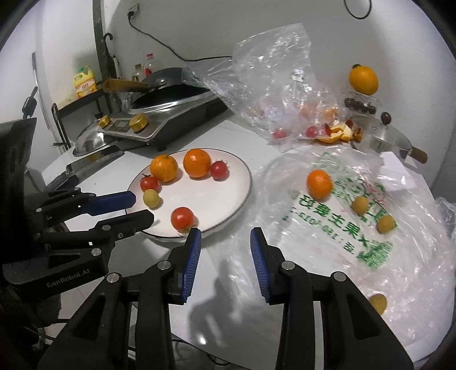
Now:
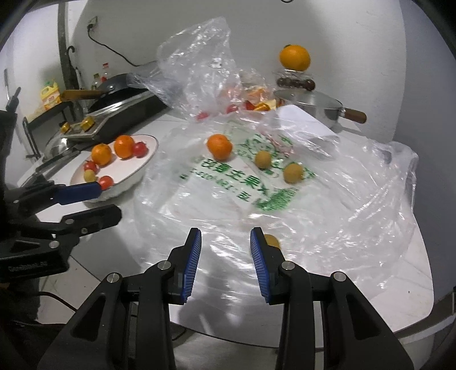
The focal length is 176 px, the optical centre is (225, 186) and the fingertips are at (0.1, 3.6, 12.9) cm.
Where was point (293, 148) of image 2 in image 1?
[385, 196]
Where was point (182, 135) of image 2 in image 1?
[278, 165]
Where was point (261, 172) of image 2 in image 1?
[358, 219]
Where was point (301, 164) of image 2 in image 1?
[391, 215]
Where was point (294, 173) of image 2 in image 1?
[388, 225]
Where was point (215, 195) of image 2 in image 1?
[324, 246]
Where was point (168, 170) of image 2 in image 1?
[268, 208]
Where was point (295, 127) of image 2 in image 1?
[396, 180]
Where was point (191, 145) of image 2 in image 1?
[287, 176]
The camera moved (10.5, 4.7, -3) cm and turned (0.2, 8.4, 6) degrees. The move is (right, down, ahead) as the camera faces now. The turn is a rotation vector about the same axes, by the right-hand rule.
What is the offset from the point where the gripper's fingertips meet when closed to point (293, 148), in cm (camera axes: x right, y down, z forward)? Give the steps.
Match in image 1: (385, 196)
Lens distortion: too large to triangulate
Depth by eye ≈ 23.4 cm
Right of the camera ≈ 9.7 cm
Down from the camera ≈ -5.4 cm
Offset = (right, down, depth) − fingertips = (9.7, -5.4, 23.4) − (0.1, 3.6, 12.9) = (9.6, -9.0, 10.5) cm
Between the fingers? no
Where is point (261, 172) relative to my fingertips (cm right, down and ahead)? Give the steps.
Match in image 1: (358, 219)
Lens distortion: too large to triangulate
Depth by eye ≈ 24.1 cm
Right of the camera ≈ 5.1 cm
Down from the camera ≈ -1.9 cm
Offset = (right, down, depth) − fingertips = (5.1, -1.9, 24.1) − (0.1, 3.6, 12.9) = (5.0, -5.5, 11.2) cm
Between the fingers? no
